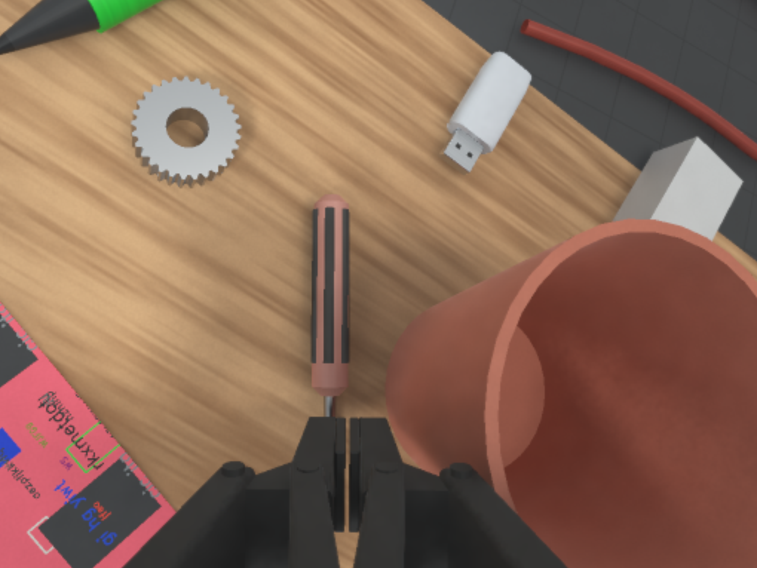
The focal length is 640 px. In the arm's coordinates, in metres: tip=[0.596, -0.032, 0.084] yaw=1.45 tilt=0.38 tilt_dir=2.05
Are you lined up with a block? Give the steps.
Block: at (683, 189)
Where the gripper would land: (313, 434)
Error right in the picture ≈ 0.134 m
Error up in the picture ≈ 0.086 m
Picture right, in the arm's axes = (cos(yaw), sin(yaw)) = (cos(1.45), sin(1.45)) = (0.121, 0.993)
Picture up, in the arm's axes = (-sin(yaw), cos(yaw)) = (-0.993, 0.121)
Move = error right · picture right + error up · picture up = 0.134 · (0.121, 0.993) + 0.086 · (-0.993, 0.121) = (-0.069, 0.143) m
New position = tip + move = (0.596, -0.032) + (-0.069, 0.143) = (0.527, 0.111) m
Length of the move = √((-0.069)² + 0.143²) = 0.159 m
Lined up (within 0.02 m)? 0.159 ≥ 0.02, so no
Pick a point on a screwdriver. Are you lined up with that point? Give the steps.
Screwdriver: at (330, 298)
Where the gripper would land: (313, 434)
Error right in the picture ≈ 0.001 m
Error up in the picture ≈ 0.041 m
Picture right, in the arm's axes = (cos(yaw), sin(yaw)) = (cos(1.45), sin(1.45)) = (0.121, 0.993)
Picture up, in the arm's axes = (-sin(yaw), cos(yaw)) = (-0.993, 0.121)
Move = error right · picture right + error up · picture up = 0.001 · (0.121, 0.993) + 0.041 · (-0.993, 0.121) = (-0.041, 0.006) m
New position = tip + move = (0.596, -0.032) + (-0.041, 0.006) = (0.555, -0.026) m
Length of the move = √((-0.041)² + 0.006²) = 0.041 m
Lined up (within 0.02 m)? 0.041 ≥ 0.02, so no
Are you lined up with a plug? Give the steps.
Plug: at (484, 111)
Where the gripper would land: (313, 434)
Error right in the picture ≈ 0.058 m
Error up in the picture ≈ 0.110 m
Picture right, in the arm's axes = (cos(yaw), sin(yaw)) = (cos(1.45), sin(1.45)) = (0.121, 0.993)
Picture up, in the arm's axes = (-sin(yaw), cos(yaw)) = (-0.993, 0.121)
Move = error right · picture right + error up · picture up = 0.058 · (0.121, 0.993) + 0.110 · (-0.993, 0.121) = (-0.102, 0.071) m
New position = tip + move = (0.596, -0.032) + (-0.102, 0.071) = (0.494, 0.039) m
Length of the move = √((-0.102)² + 0.071²) = 0.124 m
Lined up (within 0.02 m)? 0.124 ≥ 0.02, so no
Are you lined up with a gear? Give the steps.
Gear: at (196, 111)
Where the gripper would land: (313, 434)
Error right in the picture ≈ -0.042 m
Error up in the picture ≈ 0.098 m
Picture right, in the arm's axes = (cos(yaw), sin(yaw)) = (cos(1.45), sin(1.45)) = (0.121, 0.993)
Picture up, in the arm's axes = (-sin(yaw), cos(yaw)) = (-0.993, 0.121)
Move = error right · picture right + error up · picture up = -0.042 · (0.121, 0.993) + 0.098 · (-0.993, 0.121) = (-0.102, -0.030) m
New position = tip + move = (0.596, -0.032) + (-0.102, -0.030) = (0.494, -0.062) m
Length of the move = √((-0.102)² + (-0.030)²) = 0.106 m
Lined up (within 0.02 m)? 0.106 ≥ 0.02, so no
